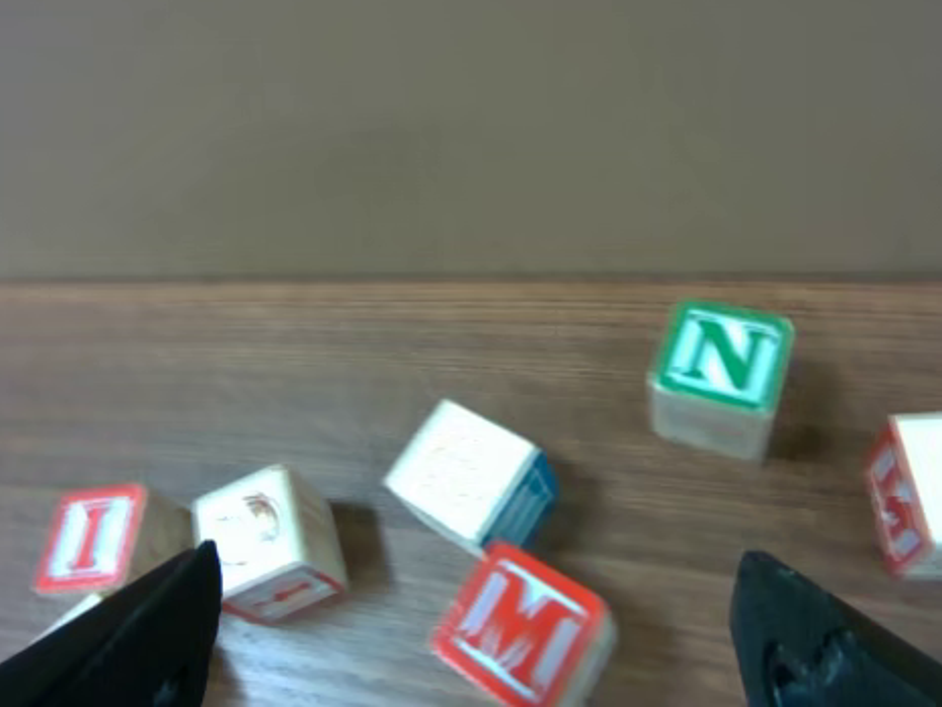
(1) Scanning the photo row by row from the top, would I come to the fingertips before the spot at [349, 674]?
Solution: yes
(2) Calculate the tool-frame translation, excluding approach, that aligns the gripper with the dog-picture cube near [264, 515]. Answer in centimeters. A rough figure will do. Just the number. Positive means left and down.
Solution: [6, 5]
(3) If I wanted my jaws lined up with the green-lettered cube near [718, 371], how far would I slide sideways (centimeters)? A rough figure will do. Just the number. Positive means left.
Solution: -6
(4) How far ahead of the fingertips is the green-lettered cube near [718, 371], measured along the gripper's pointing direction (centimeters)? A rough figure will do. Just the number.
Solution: 8
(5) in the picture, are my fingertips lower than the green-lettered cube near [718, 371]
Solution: yes
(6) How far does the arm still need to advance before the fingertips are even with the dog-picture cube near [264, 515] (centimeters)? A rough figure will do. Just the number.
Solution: 7
